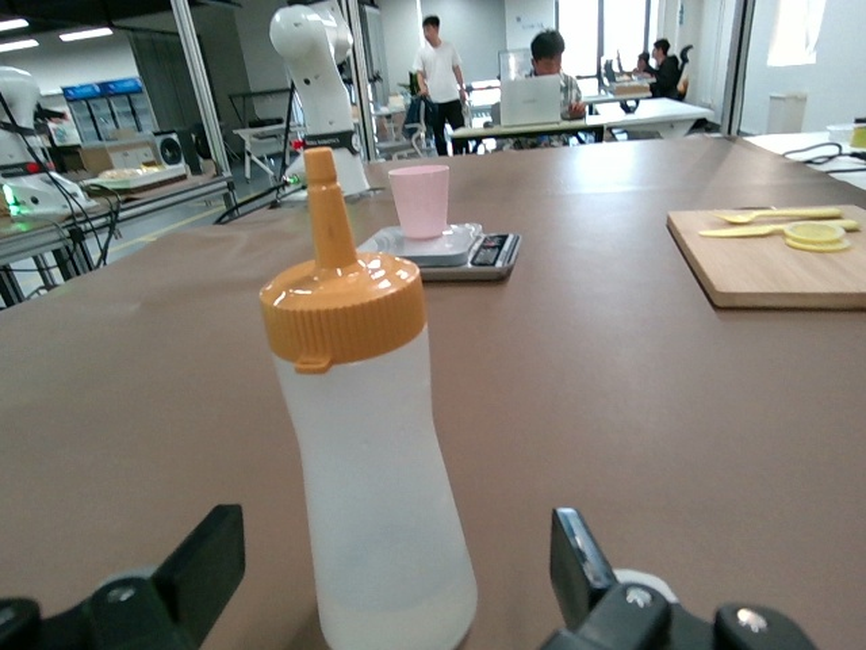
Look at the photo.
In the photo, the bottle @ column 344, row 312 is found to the left of the gripper.
